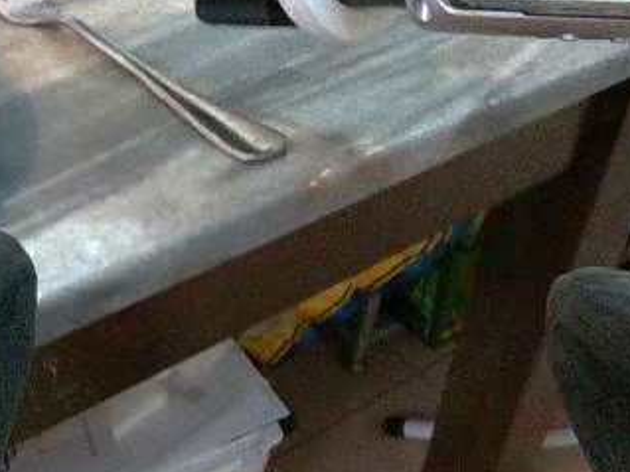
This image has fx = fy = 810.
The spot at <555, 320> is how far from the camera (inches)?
4.1 in

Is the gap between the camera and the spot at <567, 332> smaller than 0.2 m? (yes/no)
yes

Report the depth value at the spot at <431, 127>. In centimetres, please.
26.9 cm

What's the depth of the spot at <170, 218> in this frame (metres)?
0.221 m

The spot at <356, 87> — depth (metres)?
0.283 m

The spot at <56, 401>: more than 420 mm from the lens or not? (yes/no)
no

